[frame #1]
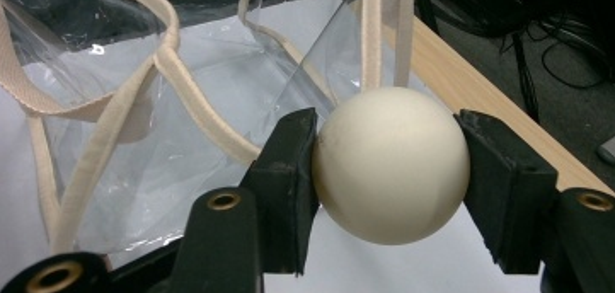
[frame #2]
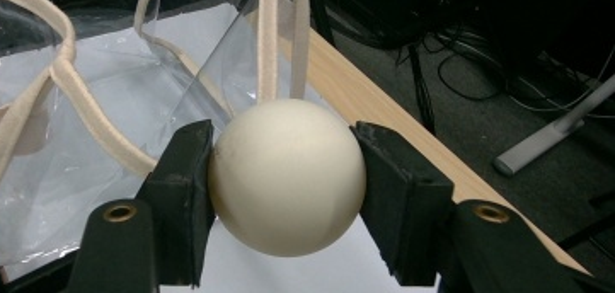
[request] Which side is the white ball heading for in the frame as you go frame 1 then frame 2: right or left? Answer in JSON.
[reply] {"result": "left"}
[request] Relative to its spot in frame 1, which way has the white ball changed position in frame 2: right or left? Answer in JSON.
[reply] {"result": "left"}
